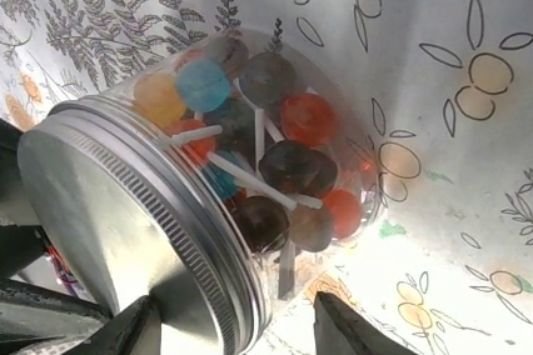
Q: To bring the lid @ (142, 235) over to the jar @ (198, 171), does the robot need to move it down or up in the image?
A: up
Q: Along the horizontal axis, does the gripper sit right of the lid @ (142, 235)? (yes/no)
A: yes
